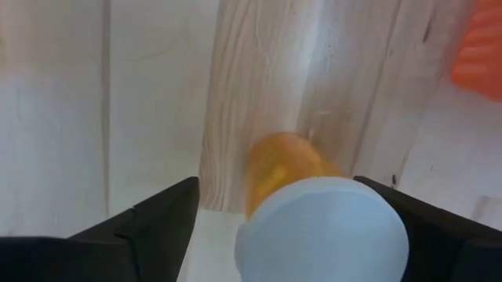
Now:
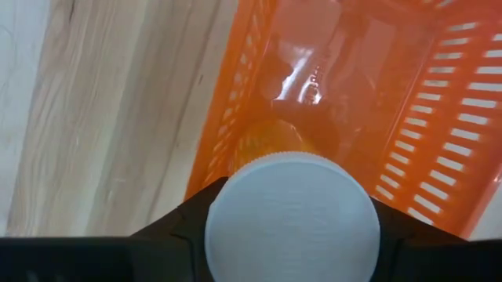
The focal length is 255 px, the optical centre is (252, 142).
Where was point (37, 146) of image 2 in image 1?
[224, 87]
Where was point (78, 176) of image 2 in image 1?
[274, 117]
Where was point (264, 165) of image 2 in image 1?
moved
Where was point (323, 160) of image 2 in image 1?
moved
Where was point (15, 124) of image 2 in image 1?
[198, 65]
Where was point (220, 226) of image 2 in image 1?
moved
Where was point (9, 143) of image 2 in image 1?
[193, 91]
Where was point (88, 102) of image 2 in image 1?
[282, 17]
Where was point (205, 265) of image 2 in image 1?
on the gripper
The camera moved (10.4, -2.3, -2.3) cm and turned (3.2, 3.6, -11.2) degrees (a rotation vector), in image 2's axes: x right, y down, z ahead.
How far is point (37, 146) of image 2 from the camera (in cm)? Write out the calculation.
In image 1: (224, 87)
Lens distortion: small
With the camera's turn undone = (224, 87) rotated by (-3.2, -3.6, 11.2) degrees = (218, 95)
Shift in x = 218 - 37 = 181 px
Pixels from centre = 218 - 252 = -34 px
Depth = (focal length * move right - pixels from centre * move ahead) / shift = (255 * 10.4 - (-34) * (-2.3)) / 181 = (2652 - 78.2) / 181 = 2573.8 / 181 = 14.2 cm
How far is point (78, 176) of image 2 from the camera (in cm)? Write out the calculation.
In image 1: (274, 117)
Lens distortion: small
With the camera's turn undone = (274, 117) rotated by (-3.2, -3.6, 11.2) degrees = (261, 134)
Shift in x = 261 - 78 = 183 px
Pixels from centre = 261 - 252 = 9 px
Depth = (focal length * move right - pixels from centre * move ahead) / shift = (255 * 10.4 - 9 * (-2.3)) / 183 = (2652 - (-20.7)) / 183 = 2672.7 / 183 = 14.6 cm
